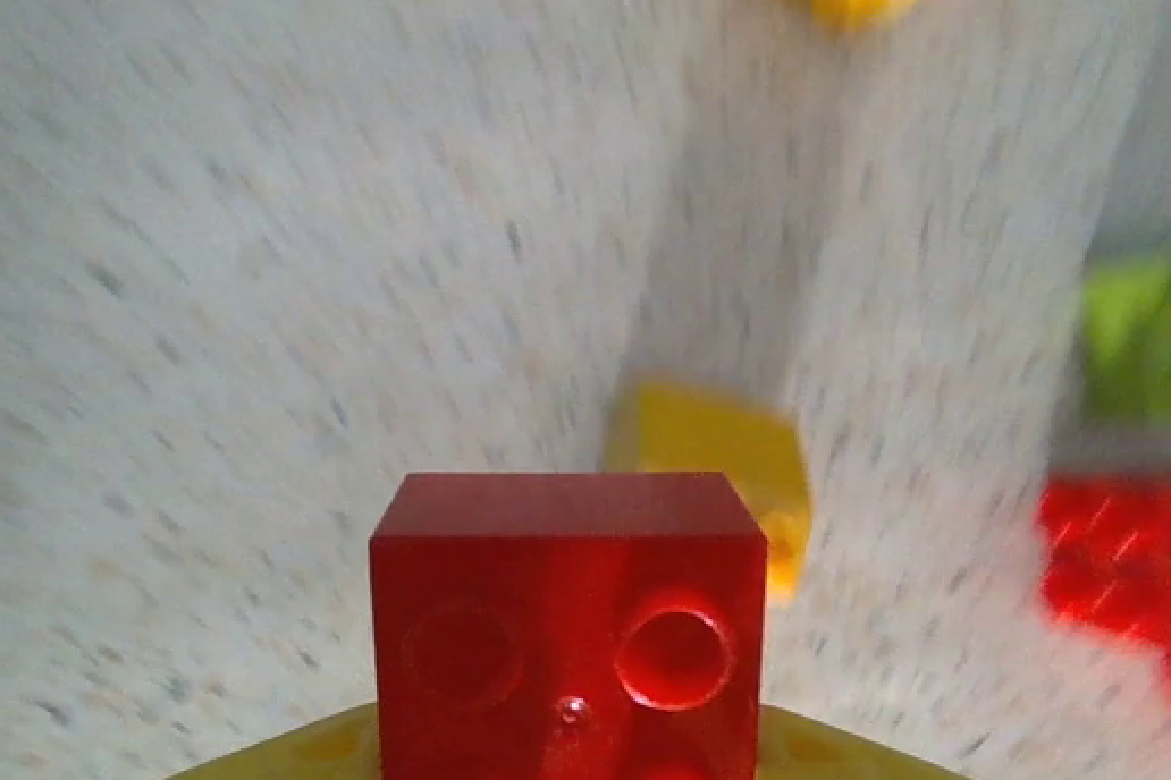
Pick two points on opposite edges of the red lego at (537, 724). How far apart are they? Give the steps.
True size ≈ 3.0 cm
Edge pixels: (380, 724), (756, 724)
Size in the image = 756 - 380 = 376 px
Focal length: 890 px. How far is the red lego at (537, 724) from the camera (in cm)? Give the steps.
Depth = focal length · true size / size in the image = 890 · 3.0 / 376 = 7.1 cm
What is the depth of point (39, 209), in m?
0.15
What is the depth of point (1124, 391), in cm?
18.0
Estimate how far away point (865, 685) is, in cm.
18.1
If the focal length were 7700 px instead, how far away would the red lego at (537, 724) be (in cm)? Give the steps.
Depth = focal length · true size / size in the image = 7700 · 3.0 / 376 = 61.4 cm
